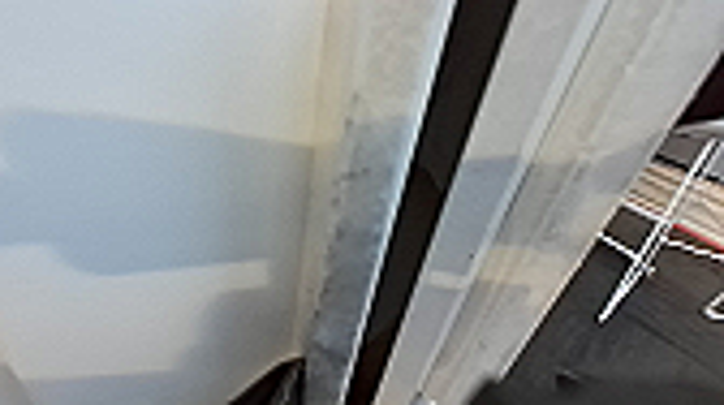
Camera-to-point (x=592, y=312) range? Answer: 5.1 ft from the camera.
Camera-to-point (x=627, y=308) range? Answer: 5.2 ft from the camera.
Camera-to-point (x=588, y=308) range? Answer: 5.1 ft from the camera.
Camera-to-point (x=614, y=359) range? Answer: 4.5 ft from the camera.
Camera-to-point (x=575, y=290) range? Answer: 5.3 ft from the camera.
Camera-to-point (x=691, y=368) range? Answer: 4.5 ft from the camera.
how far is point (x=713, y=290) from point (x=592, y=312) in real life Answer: Approximately 2.3 ft.
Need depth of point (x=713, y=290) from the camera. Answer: It's roughly 5.7 ft from the lens.
